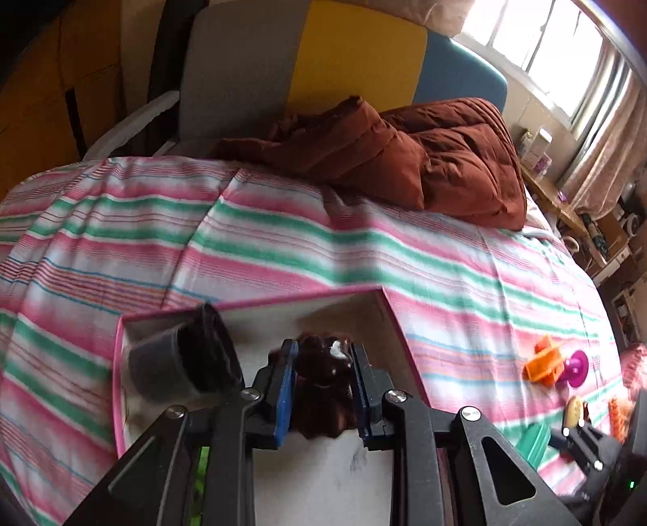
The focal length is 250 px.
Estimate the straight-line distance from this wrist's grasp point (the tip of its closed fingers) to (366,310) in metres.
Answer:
0.062

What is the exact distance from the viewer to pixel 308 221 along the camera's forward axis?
0.243 m

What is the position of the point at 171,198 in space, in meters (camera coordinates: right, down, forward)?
(-0.165, -0.093, 0.226)

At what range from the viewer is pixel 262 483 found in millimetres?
112

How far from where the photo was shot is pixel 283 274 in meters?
0.203

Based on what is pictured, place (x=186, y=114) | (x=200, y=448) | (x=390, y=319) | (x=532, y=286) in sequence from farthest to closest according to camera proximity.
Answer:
(x=186, y=114)
(x=532, y=286)
(x=390, y=319)
(x=200, y=448)

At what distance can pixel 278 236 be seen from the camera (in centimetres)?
22.4

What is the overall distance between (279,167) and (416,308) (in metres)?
0.217

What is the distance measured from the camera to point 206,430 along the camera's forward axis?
6.2 cm

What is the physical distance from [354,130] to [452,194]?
0.155 m

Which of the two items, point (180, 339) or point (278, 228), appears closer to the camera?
point (180, 339)

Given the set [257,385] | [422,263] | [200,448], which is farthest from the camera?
[422,263]

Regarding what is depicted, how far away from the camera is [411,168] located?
0.257 m

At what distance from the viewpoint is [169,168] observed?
25.8 centimetres

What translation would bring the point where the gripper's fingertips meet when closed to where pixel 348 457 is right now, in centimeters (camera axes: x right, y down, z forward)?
(1.8, 7.8, 0.0)

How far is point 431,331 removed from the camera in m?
0.198

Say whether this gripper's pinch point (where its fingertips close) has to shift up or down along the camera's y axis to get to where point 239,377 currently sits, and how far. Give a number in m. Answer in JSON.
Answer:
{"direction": "down", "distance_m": 0.021}

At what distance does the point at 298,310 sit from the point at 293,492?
0.406ft

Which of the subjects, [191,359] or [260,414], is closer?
[260,414]

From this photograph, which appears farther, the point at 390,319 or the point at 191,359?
the point at 390,319

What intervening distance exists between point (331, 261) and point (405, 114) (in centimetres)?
44.5

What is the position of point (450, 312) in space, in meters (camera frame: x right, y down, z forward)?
(0.125, 0.029, 0.218)

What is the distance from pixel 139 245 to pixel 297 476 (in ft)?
0.760

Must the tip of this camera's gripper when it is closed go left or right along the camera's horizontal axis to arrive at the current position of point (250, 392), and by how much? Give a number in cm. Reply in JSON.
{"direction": "left", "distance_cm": 2.5}

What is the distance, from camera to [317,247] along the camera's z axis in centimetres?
23.0

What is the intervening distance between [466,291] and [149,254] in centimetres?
31.9

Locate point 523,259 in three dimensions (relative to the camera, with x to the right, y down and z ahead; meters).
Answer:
(0.342, -0.038, 0.318)
